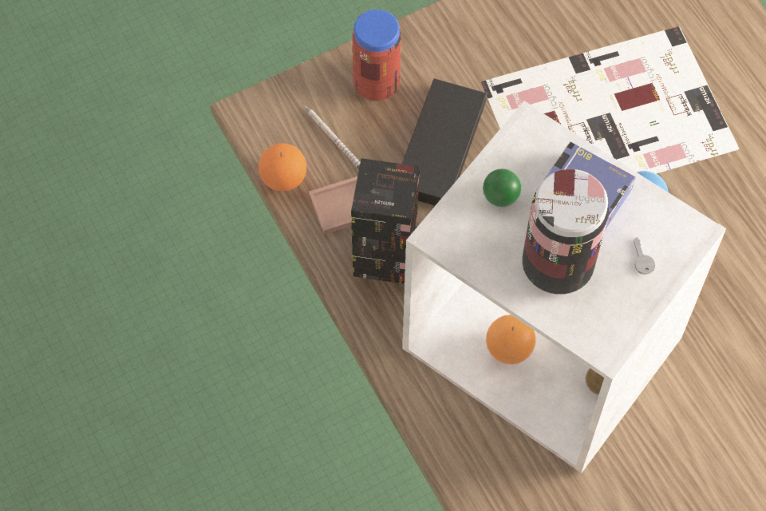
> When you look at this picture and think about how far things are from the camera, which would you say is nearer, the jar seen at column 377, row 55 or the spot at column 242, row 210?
jar seen at column 377, row 55
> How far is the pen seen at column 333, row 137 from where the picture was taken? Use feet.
7
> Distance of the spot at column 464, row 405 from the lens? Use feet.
7
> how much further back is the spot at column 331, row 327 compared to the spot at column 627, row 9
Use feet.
3
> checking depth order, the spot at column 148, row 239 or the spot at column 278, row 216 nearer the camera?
spot at column 278, row 216
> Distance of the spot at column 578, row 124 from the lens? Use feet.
7
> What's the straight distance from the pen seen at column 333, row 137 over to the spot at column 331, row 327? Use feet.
3
